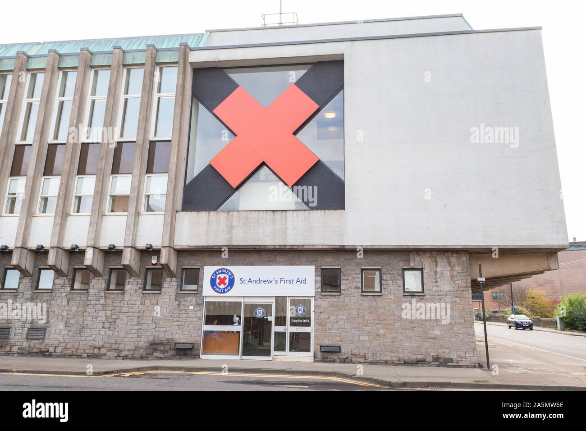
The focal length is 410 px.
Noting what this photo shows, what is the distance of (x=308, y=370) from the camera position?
500 inches

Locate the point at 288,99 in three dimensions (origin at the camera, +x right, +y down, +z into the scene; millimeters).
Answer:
(-198, -4830, 16922)

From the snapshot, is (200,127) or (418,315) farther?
(200,127)

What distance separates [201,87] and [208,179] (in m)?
4.27

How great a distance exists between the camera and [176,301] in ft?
51.8

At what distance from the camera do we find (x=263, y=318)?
15391 mm

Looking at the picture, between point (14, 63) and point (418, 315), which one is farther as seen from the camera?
point (14, 63)

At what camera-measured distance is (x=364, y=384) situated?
36.5ft

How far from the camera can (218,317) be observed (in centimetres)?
1562

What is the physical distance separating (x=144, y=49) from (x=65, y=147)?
5.42m

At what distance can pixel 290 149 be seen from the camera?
1628 centimetres

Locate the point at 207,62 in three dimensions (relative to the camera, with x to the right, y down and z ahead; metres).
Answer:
(-3.68, -6.57, 17.45)

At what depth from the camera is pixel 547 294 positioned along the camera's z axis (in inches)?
2451

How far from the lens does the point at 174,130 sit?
16.5m

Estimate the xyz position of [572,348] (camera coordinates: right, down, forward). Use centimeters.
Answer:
(1557, 739, 2255)

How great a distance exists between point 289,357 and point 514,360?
914 cm

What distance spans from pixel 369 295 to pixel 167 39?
51.8 ft

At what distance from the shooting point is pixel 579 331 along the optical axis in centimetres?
3559

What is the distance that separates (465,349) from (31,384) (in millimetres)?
13214

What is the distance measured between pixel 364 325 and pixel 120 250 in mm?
10052
